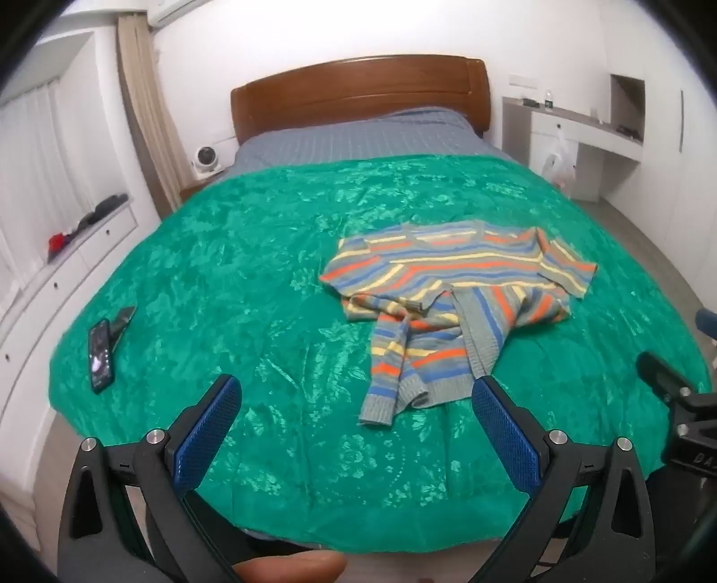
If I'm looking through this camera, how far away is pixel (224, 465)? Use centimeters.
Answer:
about 23.6 cm
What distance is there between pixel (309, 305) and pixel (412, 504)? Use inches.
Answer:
about 11.9 in
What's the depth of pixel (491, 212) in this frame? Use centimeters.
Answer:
about 58.1 cm
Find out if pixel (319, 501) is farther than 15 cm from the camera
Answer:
yes
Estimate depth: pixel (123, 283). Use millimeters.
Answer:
about 551 mm
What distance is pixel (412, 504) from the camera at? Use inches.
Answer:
about 7.8 in
